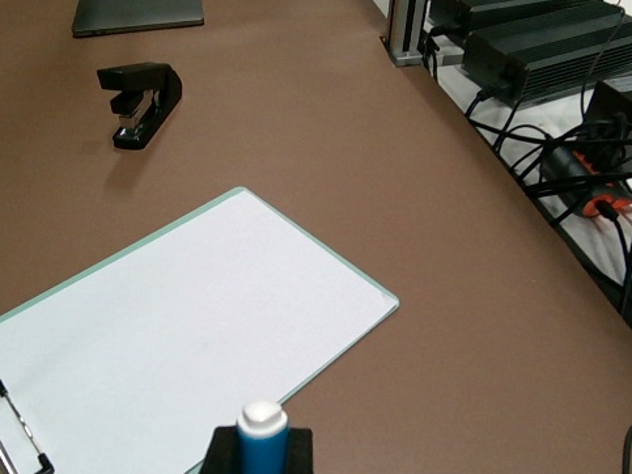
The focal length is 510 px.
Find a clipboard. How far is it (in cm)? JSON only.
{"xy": [227, 308], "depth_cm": 42.8}
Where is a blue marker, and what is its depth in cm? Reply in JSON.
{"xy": [262, 422], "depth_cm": 15.0}
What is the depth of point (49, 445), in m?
0.346
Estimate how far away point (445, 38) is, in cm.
80.1
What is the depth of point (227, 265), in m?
0.461
